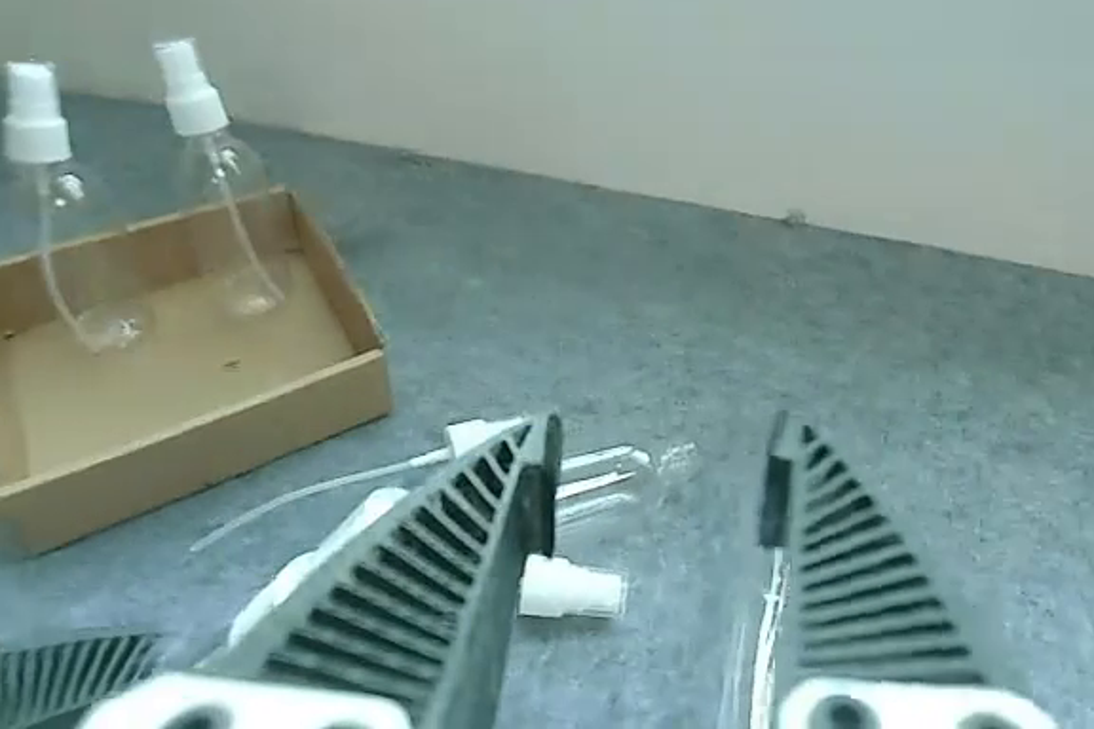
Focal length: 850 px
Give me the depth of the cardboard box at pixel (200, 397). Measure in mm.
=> Estimated at 407 millimeters.
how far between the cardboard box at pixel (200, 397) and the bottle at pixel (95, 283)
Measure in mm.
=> approx 78 millimeters
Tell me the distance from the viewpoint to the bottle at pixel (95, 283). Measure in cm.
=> That's 41.7 centimeters.
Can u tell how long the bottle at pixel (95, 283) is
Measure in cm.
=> I'd say 14.5 centimeters.
